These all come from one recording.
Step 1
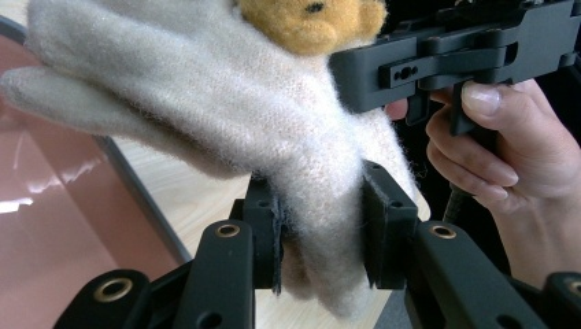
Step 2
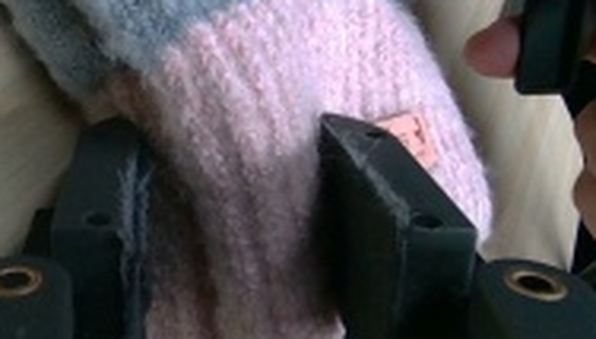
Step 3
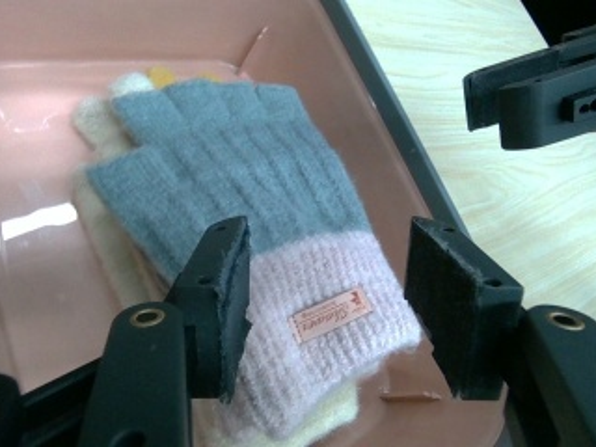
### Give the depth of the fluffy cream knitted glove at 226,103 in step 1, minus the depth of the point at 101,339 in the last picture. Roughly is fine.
-84 millimeters

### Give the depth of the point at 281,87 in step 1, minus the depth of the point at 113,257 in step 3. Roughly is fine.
-81 millimeters

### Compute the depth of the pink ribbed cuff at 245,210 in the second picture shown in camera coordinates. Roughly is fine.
90 millimeters

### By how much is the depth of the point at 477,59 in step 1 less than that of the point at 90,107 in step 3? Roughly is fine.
83 millimeters

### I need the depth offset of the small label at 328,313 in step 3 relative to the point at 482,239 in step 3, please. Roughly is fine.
-205 millimeters

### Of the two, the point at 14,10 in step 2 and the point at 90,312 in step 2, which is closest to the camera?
the point at 90,312 in step 2

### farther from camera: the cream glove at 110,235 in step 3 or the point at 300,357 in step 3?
the cream glove at 110,235 in step 3

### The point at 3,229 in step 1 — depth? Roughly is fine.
194 millimeters

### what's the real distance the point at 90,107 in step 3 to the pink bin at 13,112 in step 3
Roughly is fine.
37 millimeters

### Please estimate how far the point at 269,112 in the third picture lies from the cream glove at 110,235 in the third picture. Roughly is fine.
96 millimeters

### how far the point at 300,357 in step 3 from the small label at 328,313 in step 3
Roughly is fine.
18 millimeters

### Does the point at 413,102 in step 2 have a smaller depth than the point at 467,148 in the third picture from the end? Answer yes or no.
yes

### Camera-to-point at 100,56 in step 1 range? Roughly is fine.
83 millimeters

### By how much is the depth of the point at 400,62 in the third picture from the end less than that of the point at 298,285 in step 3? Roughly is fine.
29 millimeters

